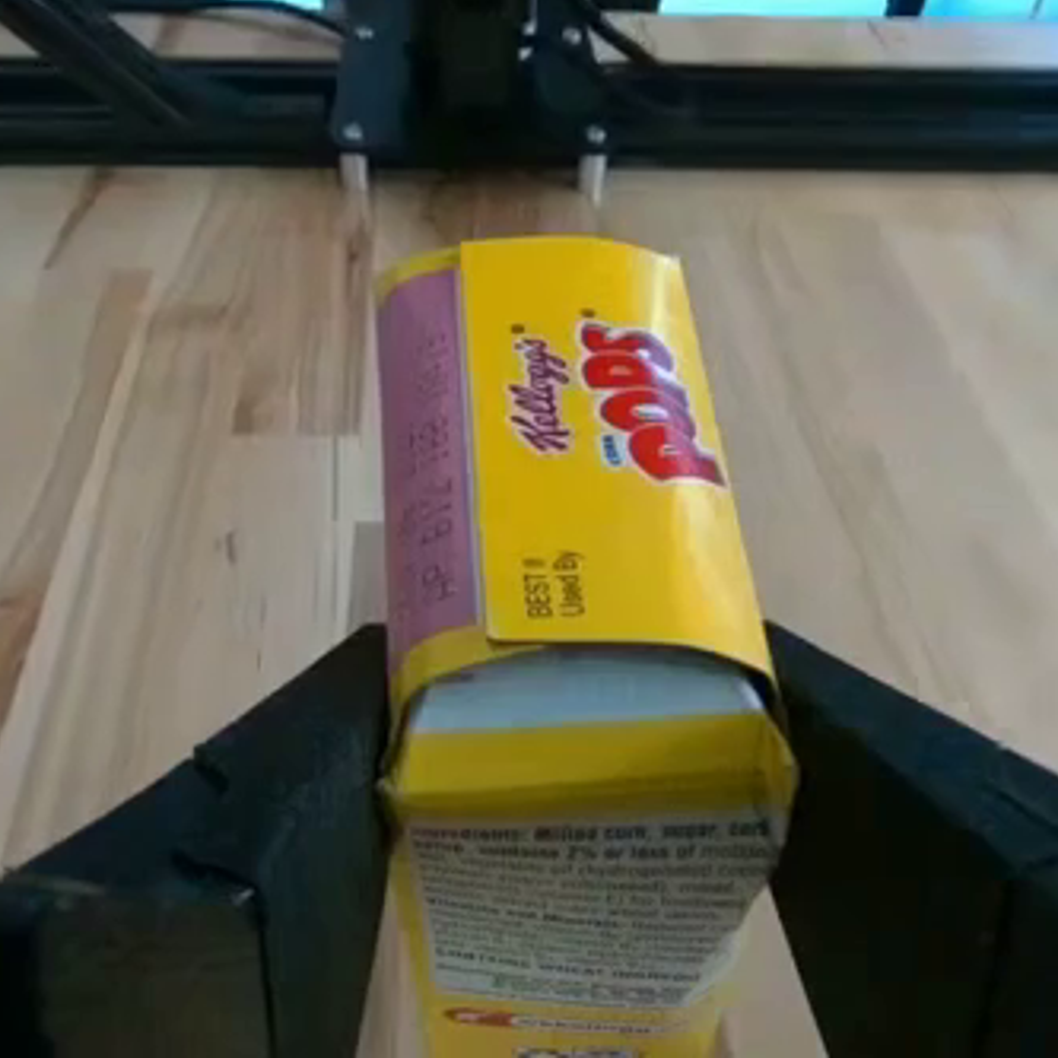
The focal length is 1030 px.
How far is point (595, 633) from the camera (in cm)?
8.6
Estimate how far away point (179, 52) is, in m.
0.554
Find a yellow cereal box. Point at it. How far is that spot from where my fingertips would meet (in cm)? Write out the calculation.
Where the fingertips would meet: pixel (580, 663), depth: about 10.9 cm
Yellow cereal box: pixel (592, 760), depth: about 8.7 cm
Ahead = object depth - fingertip depth = 8.7 - 10.9 = -2.2 cm
Right of the fingertips: about -0.1 cm
Down from the fingertips: about 0.5 cm
Total distance = sqrt(ahead^2 + right^2 + down^2) = sqrt((-2.2)^2 + (-0.1)^2 + 0.5^2) = 2.3 cm
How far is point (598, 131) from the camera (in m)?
0.457
